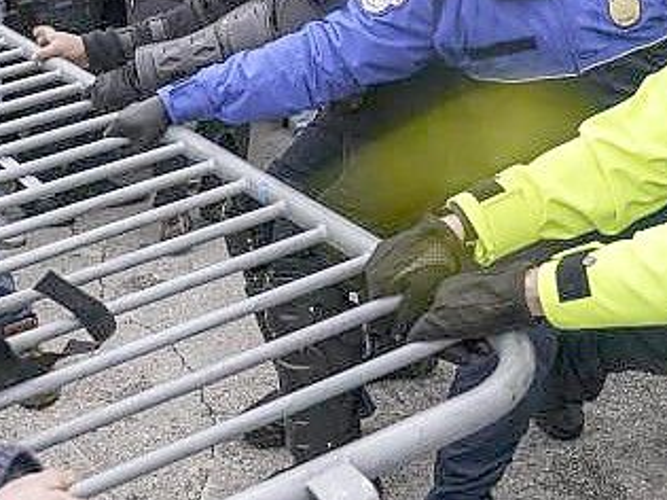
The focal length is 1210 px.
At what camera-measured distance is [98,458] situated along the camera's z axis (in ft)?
10.8

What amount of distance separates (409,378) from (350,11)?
50.8 inches

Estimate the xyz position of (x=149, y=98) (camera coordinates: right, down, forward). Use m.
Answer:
(-0.43, -0.35, 2.79)

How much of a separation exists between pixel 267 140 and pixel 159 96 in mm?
2594

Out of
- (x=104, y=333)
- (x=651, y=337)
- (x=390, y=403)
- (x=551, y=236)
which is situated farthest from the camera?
(x=390, y=403)

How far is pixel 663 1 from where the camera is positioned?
8.75 feet

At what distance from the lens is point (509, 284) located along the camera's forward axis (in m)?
1.92

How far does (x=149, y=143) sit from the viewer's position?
2659 mm

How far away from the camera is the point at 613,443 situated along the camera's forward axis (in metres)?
3.37

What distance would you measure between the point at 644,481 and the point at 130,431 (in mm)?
1374

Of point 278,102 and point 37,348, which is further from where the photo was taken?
point 278,102

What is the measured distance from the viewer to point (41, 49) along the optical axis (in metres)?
3.12

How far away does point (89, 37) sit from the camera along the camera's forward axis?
327 cm

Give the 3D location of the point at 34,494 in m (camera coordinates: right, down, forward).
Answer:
(-0.35, 0.29, 1.42)

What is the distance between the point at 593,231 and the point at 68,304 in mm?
1189

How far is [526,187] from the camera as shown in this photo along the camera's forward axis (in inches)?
91.5

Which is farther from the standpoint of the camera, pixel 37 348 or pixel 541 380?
pixel 541 380

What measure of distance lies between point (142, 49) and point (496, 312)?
4.66ft

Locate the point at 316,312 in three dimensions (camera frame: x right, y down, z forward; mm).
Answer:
(-45, 153, 3025)

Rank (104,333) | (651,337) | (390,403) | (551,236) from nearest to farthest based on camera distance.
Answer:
1. (104,333)
2. (551,236)
3. (651,337)
4. (390,403)

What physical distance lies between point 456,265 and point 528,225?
267 mm

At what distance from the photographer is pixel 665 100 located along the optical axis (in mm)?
2228

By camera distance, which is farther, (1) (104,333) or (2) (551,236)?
(2) (551,236)
